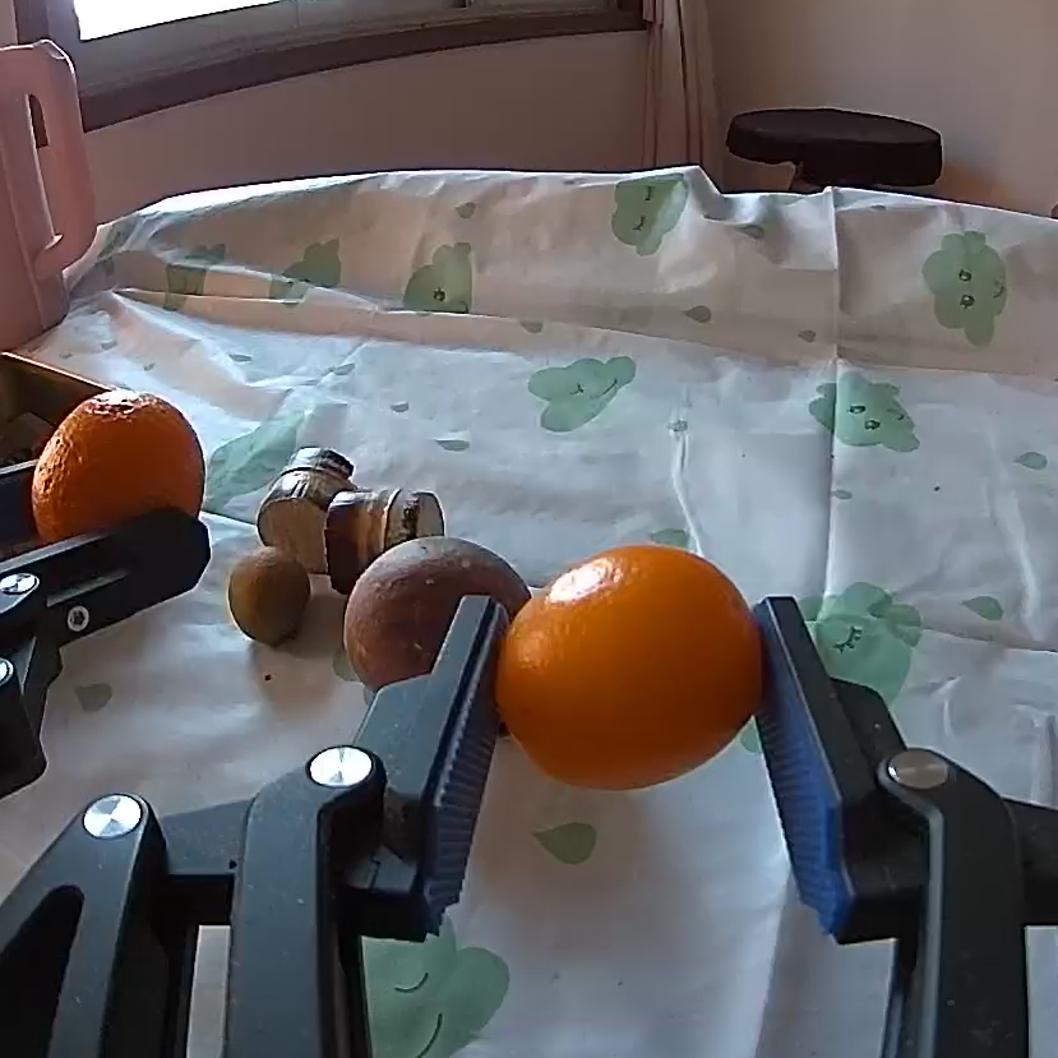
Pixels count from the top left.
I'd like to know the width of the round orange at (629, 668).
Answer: 1.5 inches
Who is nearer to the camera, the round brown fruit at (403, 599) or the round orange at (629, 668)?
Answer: The round orange
